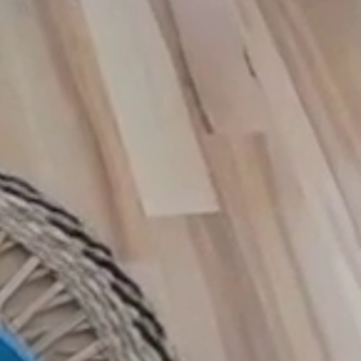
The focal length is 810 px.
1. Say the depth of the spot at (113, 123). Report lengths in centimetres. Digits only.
47.3
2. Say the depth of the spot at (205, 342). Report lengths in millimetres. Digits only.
409
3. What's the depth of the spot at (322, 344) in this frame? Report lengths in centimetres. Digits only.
42.9
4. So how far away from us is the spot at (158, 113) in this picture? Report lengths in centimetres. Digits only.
48.7
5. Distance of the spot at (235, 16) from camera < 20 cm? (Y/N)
N
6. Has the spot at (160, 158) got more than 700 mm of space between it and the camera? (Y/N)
N
